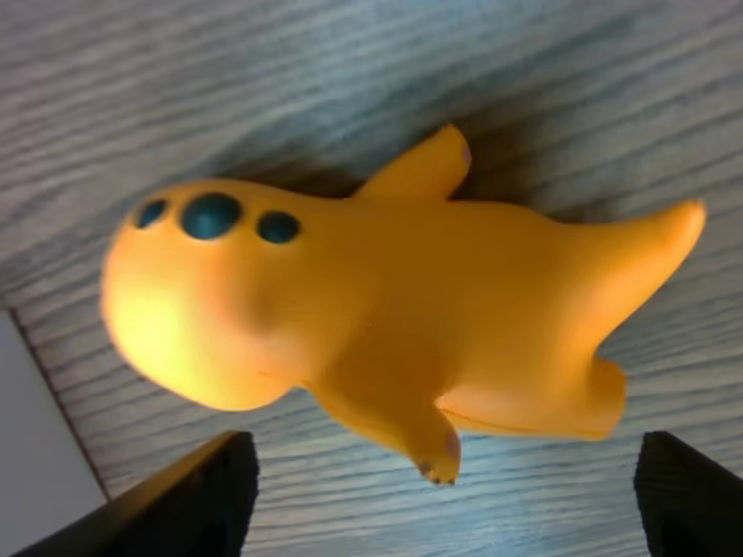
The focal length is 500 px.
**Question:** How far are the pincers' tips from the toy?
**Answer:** 1.3 inches

